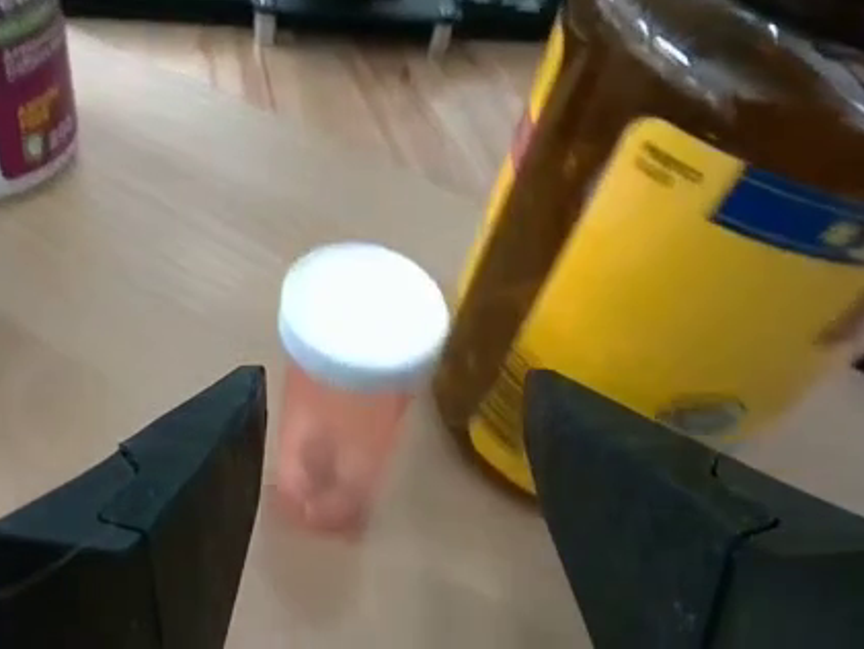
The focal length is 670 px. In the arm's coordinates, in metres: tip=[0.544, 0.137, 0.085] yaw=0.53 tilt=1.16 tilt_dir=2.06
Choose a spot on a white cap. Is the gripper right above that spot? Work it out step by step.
White cap: at (364, 309)
Where the gripper would land: (408, 399)
Gap right in the picture ≈ -0.008 m
Gap up in the picture ≈ 0.010 m
Picture right, in the arm's axes = (cos(yaw), sin(yaw)) = (cos(0.53), sin(0.53)) = (0.863, 0.506)
Picture up, in the arm's axes = (-sin(yaw), cos(yaw)) = (-0.506, 0.863)
Move = gap right × picture right + gap up × picture up = -0.008 × (0.863, 0.506) + 0.010 × (-0.506, 0.863) = (-0.012, 0.005) m
Target = tip + move = (0.544, 0.137) + (-0.012, 0.005) = (0.532, 0.142) m
Length of the move = √((-0.012)² + 0.005²) = 0.013 m
Lined up (within 0.02 m)? 0.013 < 0.02, so yes
